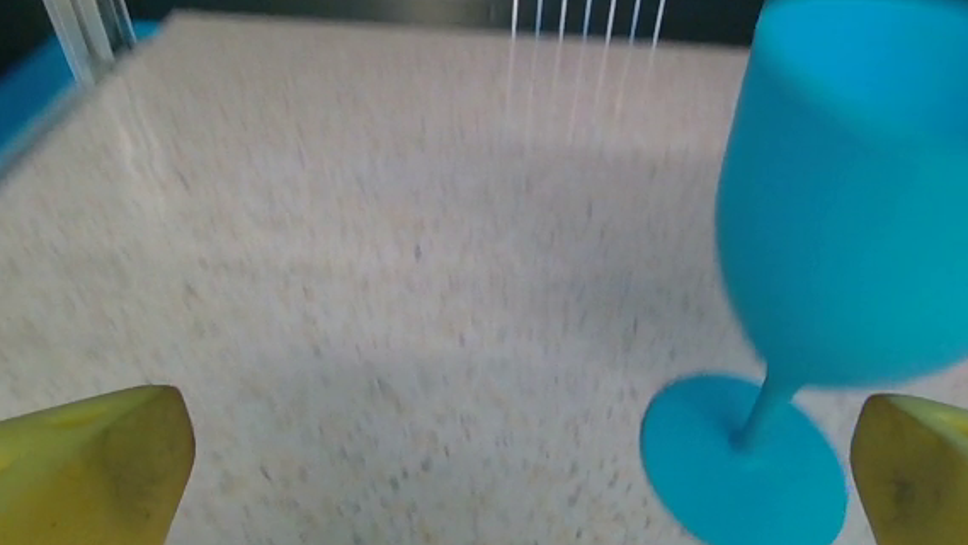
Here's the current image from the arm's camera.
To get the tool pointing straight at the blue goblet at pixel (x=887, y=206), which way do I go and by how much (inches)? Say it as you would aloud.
right three inches, then up zero inches
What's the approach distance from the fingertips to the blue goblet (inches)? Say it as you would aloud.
two inches
